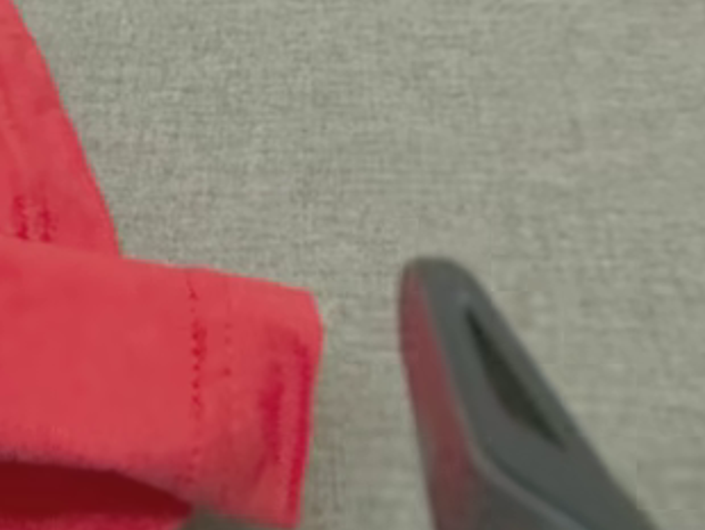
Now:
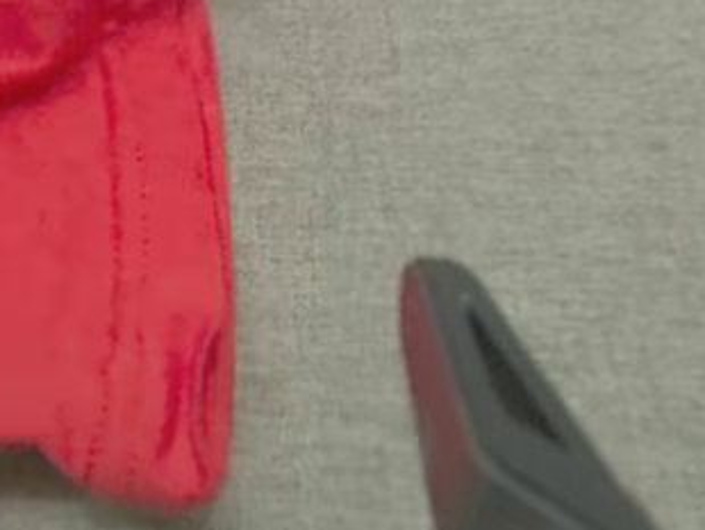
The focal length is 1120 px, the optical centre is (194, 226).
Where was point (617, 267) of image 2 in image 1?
out of view
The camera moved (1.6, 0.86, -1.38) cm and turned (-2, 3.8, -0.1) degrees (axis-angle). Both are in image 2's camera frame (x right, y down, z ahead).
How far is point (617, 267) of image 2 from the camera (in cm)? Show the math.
In image 1: out of view, so can't triangulate
Depth by eye ≈ 17.6 cm
